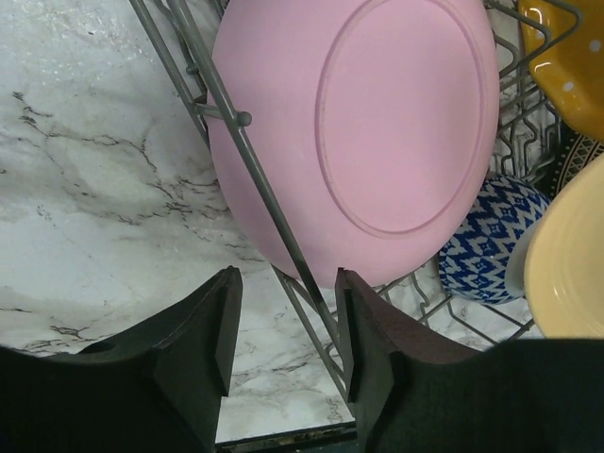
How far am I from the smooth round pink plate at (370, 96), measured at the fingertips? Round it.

About 9 cm

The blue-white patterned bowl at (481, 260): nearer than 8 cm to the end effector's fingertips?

No

